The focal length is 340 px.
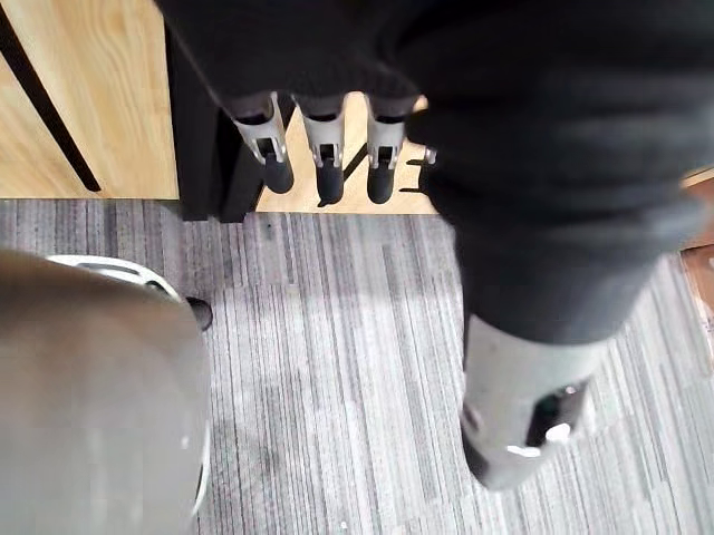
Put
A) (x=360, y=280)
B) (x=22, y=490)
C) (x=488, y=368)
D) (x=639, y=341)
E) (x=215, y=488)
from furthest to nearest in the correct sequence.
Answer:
(x=639, y=341) > (x=360, y=280) > (x=215, y=488) > (x=22, y=490) > (x=488, y=368)

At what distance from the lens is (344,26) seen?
6.1 cm

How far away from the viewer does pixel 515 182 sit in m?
0.058

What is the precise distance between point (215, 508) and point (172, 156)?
1.861 ft

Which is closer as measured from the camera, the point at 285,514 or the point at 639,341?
the point at 285,514

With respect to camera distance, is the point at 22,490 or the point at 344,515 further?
the point at 344,515

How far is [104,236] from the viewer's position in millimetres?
589

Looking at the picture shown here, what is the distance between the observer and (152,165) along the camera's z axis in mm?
457

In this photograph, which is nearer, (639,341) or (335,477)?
(335,477)

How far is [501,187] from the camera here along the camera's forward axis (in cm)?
6.0

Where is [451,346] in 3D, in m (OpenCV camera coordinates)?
(0.210, 0.168, 0.832)

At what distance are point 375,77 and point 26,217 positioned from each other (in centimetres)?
73.7

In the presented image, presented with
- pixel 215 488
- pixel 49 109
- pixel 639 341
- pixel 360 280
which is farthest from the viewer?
pixel 639 341

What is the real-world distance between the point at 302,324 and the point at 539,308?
65.5 cm

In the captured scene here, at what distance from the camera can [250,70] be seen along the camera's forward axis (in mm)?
78

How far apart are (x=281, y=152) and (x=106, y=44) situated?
250 millimetres

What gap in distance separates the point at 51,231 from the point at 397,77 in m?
0.720

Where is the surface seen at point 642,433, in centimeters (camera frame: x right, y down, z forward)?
(84.3, 47.5, 103.1)

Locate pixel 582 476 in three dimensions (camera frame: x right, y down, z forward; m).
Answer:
(0.579, 0.531, 0.903)

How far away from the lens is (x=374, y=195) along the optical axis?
7.83 inches

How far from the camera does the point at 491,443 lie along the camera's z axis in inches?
3.62

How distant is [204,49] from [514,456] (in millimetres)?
124

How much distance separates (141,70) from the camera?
30.3cm
